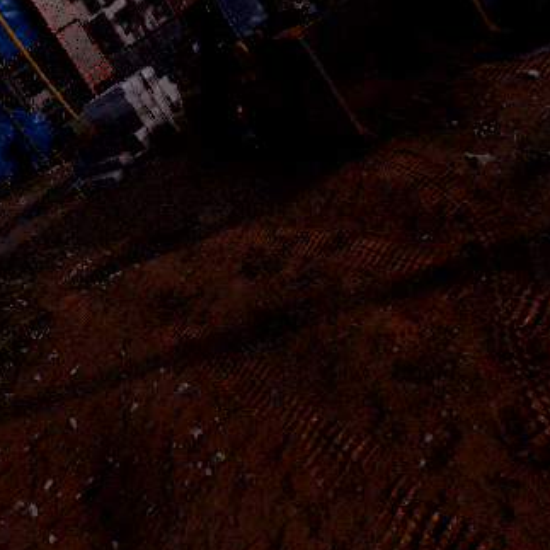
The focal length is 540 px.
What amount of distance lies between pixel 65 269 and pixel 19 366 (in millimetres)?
4799

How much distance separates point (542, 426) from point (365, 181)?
5.90m

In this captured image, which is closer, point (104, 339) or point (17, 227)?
point (104, 339)

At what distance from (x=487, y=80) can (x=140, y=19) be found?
142 ft

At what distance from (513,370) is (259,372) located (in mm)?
3009

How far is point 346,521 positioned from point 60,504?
4.26 metres

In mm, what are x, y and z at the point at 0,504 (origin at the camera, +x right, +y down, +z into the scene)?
(-4097, 3428, 7642)

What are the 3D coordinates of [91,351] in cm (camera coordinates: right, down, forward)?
(-362, 150, 1024)

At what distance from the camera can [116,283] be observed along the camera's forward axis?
12.3 meters

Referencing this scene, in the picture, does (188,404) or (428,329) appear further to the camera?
(188,404)

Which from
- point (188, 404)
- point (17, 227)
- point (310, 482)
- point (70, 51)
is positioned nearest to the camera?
point (310, 482)

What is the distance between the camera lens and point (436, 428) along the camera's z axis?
5.34m

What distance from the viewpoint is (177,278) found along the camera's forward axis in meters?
10.8

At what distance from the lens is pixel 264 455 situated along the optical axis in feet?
19.8

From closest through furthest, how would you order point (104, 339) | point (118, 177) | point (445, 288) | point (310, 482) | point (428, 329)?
point (310, 482)
point (428, 329)
point (445, 288)
point (104, 339)
point (118, 177)

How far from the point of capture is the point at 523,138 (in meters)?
8.92

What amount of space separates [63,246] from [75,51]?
3287 cm

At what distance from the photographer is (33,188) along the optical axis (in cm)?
3442

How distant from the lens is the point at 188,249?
12.1 meters

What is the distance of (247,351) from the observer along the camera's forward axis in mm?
7693

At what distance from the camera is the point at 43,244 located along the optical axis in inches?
724

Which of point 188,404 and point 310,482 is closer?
point 310,482

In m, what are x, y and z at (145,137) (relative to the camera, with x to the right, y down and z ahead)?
(-5.65, -5.91, 22.78)
